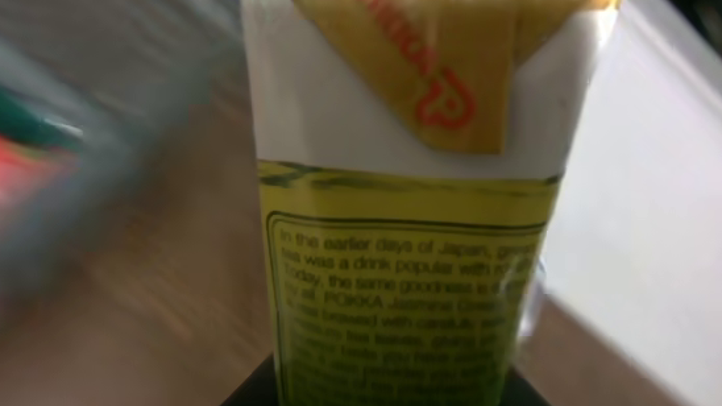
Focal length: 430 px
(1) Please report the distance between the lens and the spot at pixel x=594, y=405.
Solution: From the viewpoint of this photo, the spot at pixel x=594, y=405 is 661 mm away.
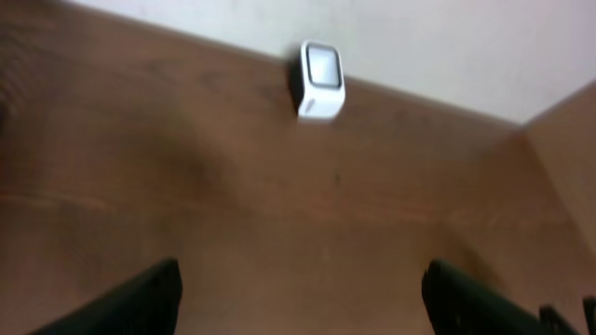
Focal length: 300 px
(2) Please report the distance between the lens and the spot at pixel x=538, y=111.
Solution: From the viewpoint of this photo, the spot at pixel x=538, y=111 is 925 mm away.
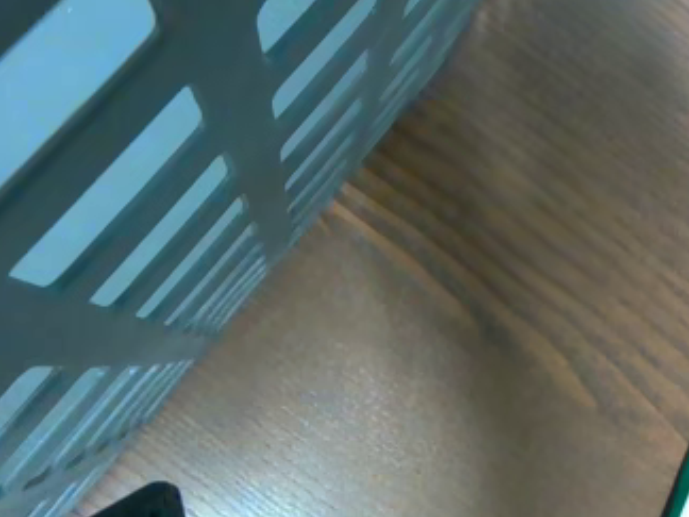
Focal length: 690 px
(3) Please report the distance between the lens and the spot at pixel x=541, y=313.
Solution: From the viewpoint of this photo, the spot at pixel x=541, y=313 is 285 mm away.
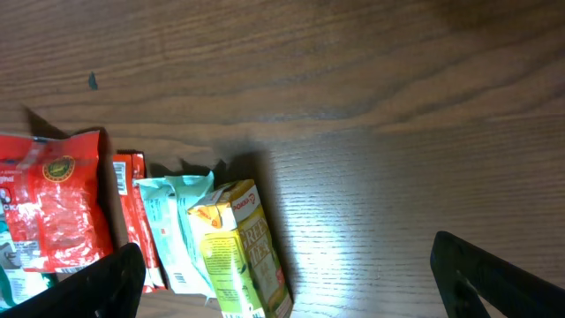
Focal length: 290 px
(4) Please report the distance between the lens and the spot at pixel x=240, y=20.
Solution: From the viewpoint of this photo, the spot at pixel x=240, y=20 is 226 mm away.
